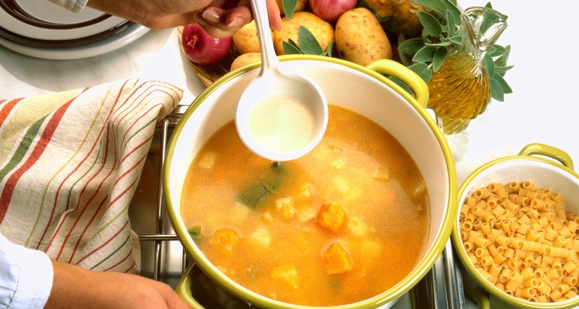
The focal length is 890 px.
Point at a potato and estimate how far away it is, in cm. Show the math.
Pixel: (306, 22)
Edges: (273, 34), (333, 28)
Size in pixels = sqrt((333 - 273)**2 + (34 - 28)**2) = 60 px
True size ~ 7.2 cm
Depth = focal length * true size / size in pixels = 890 * 7.2 / 60 = 106.8 cm
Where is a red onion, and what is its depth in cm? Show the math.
Pixel: (203, 45)
Edges: (181, 36), (226, 55)
Size in pixels = sqrt((226 - 181)**2 + (55 - 36)**2) = 49 px
True size ~ 5.8 cm
Depth = focal length * true size / size in pixels = 890 * 5.8 / 49 = 105.3 cm
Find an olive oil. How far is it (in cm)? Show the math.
Pixel: (465, 72)
Edges: (445, 132), (487, 8)
Size in pixels = sqrt((487 - 445)**2 + (132 - 8)**2) = 131 px
True size ~ 15.2 cm
Depth = focal length * true size / size in pixels = 890 * 15.2 / 131 = 103.3 cm
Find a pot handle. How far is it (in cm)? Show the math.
Pixel: (403, 77)
Edges: (376, 60), (428, 94)
Size in pixels = sqrt((428 - 376)**2 + (94 - 60)**2) = 62 px
True size ~ 6.3 cm
Depth = focal length * true size / size in pixels = 890 * 6.3 / 62 = 90.4 cm
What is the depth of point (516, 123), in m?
1.144
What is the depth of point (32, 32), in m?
1.075
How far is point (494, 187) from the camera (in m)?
1.032
